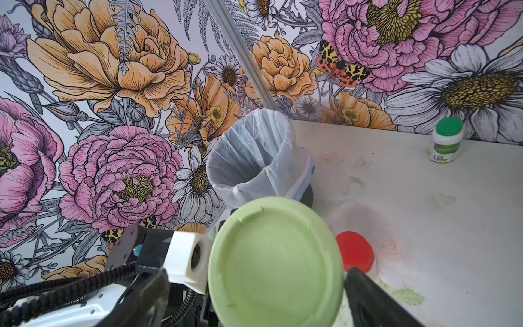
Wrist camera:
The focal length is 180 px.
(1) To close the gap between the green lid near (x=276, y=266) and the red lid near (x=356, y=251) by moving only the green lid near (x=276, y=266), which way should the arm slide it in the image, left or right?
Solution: right
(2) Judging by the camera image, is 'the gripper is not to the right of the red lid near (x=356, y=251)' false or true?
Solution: true
